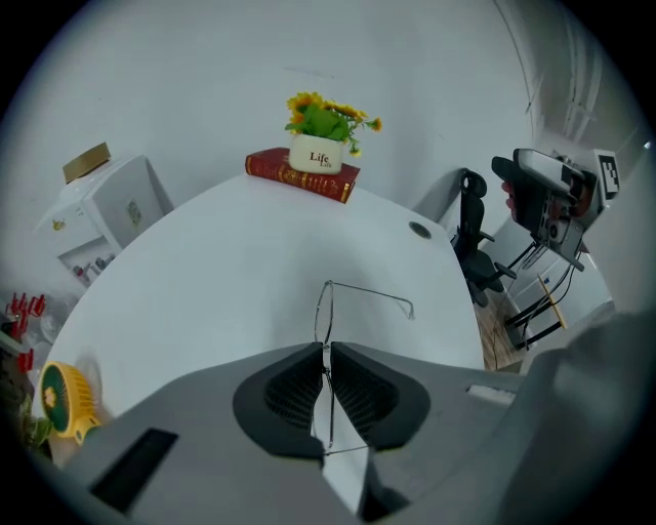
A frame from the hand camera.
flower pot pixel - [315, 156]
